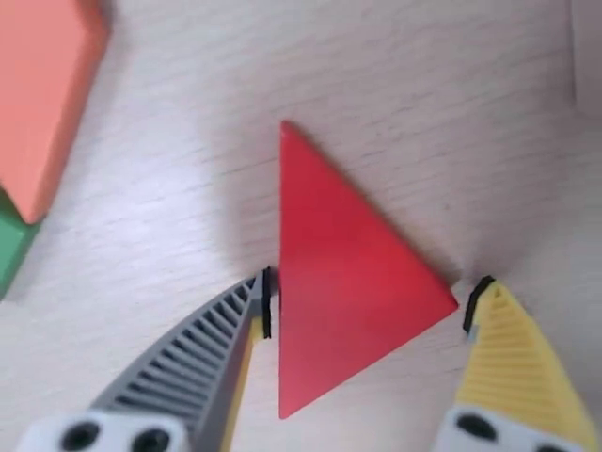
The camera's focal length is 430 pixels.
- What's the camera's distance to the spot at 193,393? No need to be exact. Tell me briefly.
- About 0.08 metres from the camera.
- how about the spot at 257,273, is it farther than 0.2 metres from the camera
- No
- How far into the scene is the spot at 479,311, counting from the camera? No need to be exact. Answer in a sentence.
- It's roughly 0.11 metres from the lens.
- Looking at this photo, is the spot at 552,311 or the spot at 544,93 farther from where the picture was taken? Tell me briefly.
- The spot at 552,311.
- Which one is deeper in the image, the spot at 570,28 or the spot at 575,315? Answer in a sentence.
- That would be the spot at 575,315.
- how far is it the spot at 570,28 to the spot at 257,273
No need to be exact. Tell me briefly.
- ~0.09 metres
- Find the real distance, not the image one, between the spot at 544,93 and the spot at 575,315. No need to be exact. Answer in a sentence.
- I get 0.07 metres.
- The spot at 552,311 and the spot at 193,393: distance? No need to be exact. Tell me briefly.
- Around 0.11 metres.
